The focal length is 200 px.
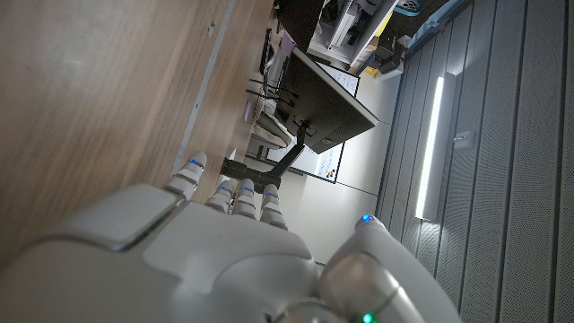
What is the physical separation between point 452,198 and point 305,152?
50.00 inches

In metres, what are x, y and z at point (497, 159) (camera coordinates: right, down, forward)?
(1.397, -0.043, 1.296)

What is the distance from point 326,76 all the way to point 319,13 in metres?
0.247

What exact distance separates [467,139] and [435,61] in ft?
3.365

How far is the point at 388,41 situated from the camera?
2.202 metres

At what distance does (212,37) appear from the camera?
0.249 meters

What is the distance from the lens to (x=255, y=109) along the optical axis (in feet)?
3.620

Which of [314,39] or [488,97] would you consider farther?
[314,39]

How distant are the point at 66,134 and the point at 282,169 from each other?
76.0cm

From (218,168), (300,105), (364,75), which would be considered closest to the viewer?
(218,168)

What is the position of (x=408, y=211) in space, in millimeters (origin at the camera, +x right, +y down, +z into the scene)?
(1208, 400, 1915)

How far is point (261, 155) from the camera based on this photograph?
239.1 centimetres

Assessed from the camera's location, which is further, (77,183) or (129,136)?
(129,136)

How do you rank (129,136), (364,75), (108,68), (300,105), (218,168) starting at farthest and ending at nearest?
(364,75)
(300,105)
(218,168)
(129,136)
(108,68)

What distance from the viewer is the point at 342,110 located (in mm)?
727

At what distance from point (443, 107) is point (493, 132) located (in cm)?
44.8

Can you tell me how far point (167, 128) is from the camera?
0.205 meters

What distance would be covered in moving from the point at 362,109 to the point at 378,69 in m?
2.250

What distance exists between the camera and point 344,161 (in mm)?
2449

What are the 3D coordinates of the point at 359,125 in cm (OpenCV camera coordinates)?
(27.9, -14.0, 72.8)

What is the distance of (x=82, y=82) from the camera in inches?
4.18

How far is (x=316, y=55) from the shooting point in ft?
7.731

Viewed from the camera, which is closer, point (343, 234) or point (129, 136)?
point (129, 136)
